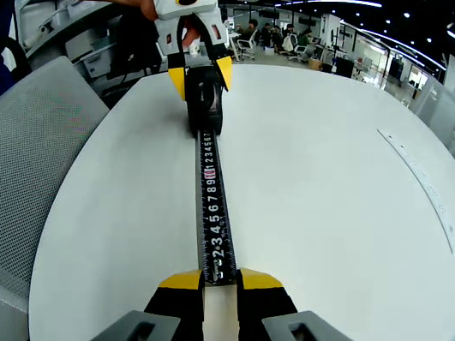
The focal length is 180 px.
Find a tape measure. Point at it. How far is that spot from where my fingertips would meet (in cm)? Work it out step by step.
Where the fingertips would meet: pixel (221, 268), depth: about 12.5 cm
Tape measure: pixel (215, 234), depth: about 13.4 cm
Forward = object depth - fingertip depth = 13.4 - 12.5 = 0.9 cm
Right of the fingertips: about -0.5 cm
Down from the fingertips: about -2.5 cm
Straight-line distance = sqrt(forward^2 + right^2 + down^2) = sqrt(0.9^2 + (-0.5)^2 + (-2.5)^2) = 2.7 cm
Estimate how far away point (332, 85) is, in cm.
42.6
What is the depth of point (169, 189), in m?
0.18
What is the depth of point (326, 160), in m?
0.20
